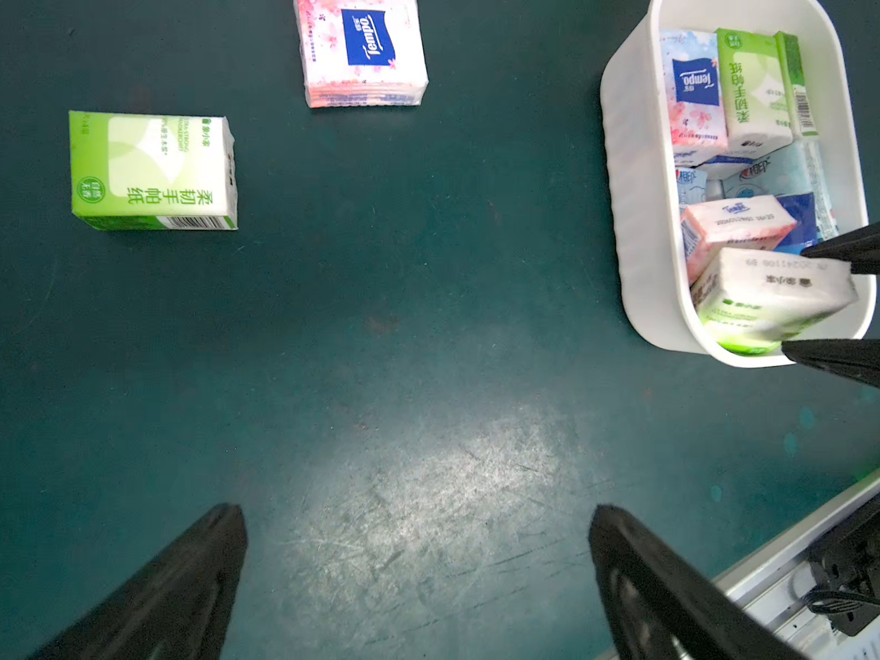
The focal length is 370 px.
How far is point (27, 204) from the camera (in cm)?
19.7
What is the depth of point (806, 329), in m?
0.21
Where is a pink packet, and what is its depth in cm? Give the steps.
Position in the image: (362, 55)
Edges: (301, 53), (423, 50)
Size in the image = √((423 - 301)² + (53 - 50)²) = 122 px
Real size ≈ 7.2 cm
Depth = focal length × real size / size in the image = 370 × 7.2 / 122 = 21.8 cm
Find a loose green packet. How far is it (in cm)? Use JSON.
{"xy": [151, 171], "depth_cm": 18.7}
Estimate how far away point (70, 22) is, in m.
0.21
